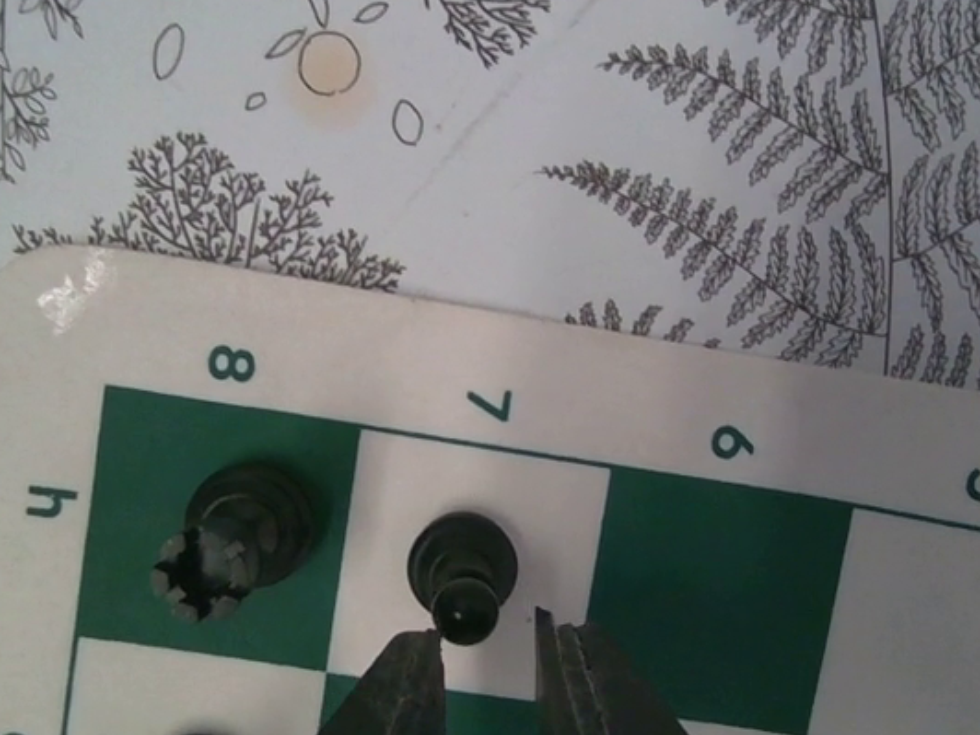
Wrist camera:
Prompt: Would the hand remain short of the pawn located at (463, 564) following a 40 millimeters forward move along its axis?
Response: no

